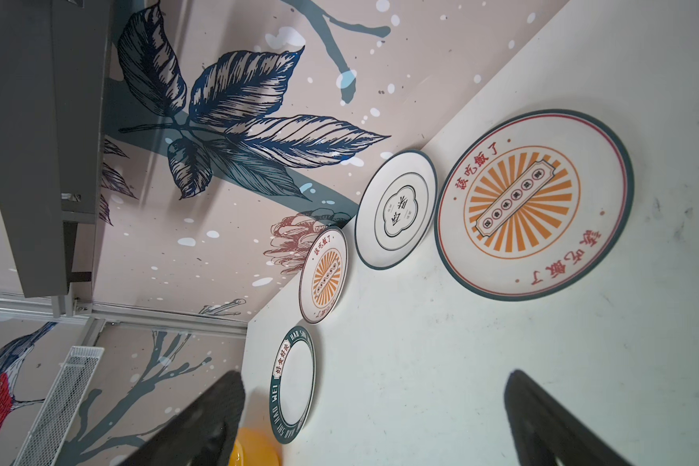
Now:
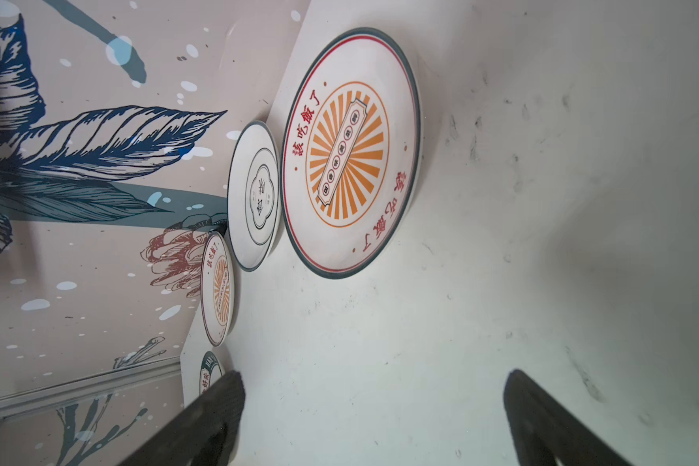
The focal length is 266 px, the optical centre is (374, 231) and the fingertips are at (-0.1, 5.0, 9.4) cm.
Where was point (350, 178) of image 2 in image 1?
[522, 221]
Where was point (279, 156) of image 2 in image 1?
[441, 185]
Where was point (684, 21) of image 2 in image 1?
out of view
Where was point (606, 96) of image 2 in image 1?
out of view
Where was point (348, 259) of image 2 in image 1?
[509, 287]
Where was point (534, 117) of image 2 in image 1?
out of view
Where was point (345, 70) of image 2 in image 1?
[537, 135]
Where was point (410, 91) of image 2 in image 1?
[623, 170]
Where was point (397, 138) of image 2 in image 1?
[590, 202]
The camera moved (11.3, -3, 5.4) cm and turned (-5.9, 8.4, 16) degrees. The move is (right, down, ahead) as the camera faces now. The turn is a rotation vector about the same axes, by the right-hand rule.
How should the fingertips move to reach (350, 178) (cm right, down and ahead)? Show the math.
Match in image 1: (522, 221)
Lens distortion: small
With the camera's turn undone = (522, 221) rotated by (5.9, -8.4, -16) degrees = (465, 162)
Disparity in x = 465 - 350 = 115 px
Pixels from centre = 465 - 374 = 91 px
Depth = (focal length * move right - pixels from centre * move ahead) / disparity = (266 * 11.3 - 91 * 5.4) / 115 = (3005.8 - 491.4) / 115 = 2514.4 / 115 = 21.9 cm
Right of the camera ~ -2.0 cm
Down from the camera ~ -4.1 cm
From the fingertips = (right, down, depth) - fingertips = (-2.0, -4.1, 21.9) - (-0.1, 5.0, 9.4) = (-1.9, -9.1, 12.5) cm
Between the fingers? no
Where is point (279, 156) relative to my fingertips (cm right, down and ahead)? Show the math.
Match in image 1: (441, 185)
Lens distortion: small
With the camera's turn undone = (441, 185) rotated by (5.9, -8.4, -16) degrees = (383, 146)
Disparity in x = 383 - 279 = 104 px
Pixels from centre = 383 - 374 = 9 px
Depth = (focal length * move right - pixels from centre * move ahead) / disparity = (266 * 11.3 - 9 * 5.4) / 104 = (3005.8 - 48.6) / 104 = 2957.2 / 104 = 28.4 cm
Right of the camera ~ -10.2 cm
Down from the camera ~ -7.5 cm
From the fingertips = (right, down, depth) - fingertips = (-10.2, -7.5, 28.4) - (-0.1, 5.0, 9.4) = (-10.1, -12.5, 19.0) cm
Between the fingers? no
